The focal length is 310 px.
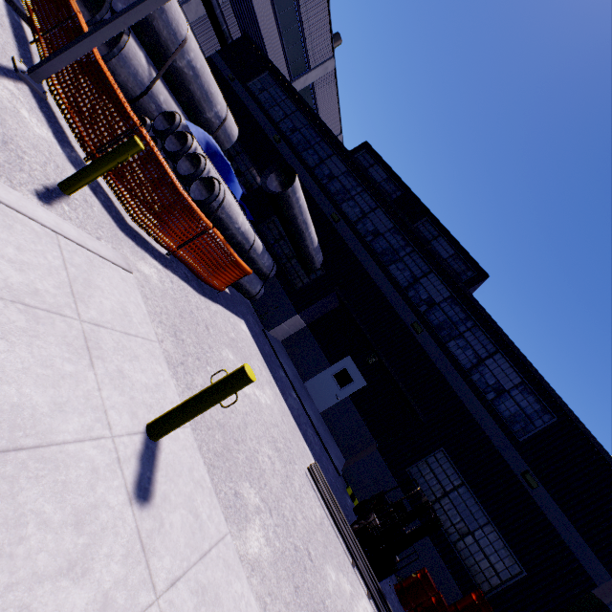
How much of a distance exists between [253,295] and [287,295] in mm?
1459

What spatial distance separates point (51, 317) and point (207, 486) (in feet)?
7.87

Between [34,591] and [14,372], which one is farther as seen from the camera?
[14,372]

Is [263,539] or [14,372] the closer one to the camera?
[14,372]

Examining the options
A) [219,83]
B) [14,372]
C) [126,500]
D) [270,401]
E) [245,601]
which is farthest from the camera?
[219,83]

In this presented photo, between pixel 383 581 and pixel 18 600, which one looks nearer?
pixel 18 600

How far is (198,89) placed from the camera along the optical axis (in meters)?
11.8

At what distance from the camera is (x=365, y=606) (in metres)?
6.21

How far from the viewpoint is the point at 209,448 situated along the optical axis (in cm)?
426

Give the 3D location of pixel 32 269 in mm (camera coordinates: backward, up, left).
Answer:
(-2928, 352, 2621)

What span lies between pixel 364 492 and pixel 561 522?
235 inches

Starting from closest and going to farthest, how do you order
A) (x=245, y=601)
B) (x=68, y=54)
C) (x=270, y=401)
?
(x=245, y=601), (x=68, y=54), (x=270, y=401)

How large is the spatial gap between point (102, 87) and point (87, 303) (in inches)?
201

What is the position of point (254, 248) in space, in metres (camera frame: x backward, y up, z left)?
(-11.38, 2.15, 1.90)

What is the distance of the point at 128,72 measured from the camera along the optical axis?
9.51m

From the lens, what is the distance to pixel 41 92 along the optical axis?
564 centimetres

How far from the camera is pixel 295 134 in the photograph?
1633cm

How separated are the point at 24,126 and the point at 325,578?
28.5 feet

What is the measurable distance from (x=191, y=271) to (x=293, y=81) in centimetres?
2603

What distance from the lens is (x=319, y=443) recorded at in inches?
423

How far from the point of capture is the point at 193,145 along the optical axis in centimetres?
943

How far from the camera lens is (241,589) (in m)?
3.09

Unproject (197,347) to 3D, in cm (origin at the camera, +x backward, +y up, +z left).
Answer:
(-579, -79, 205)
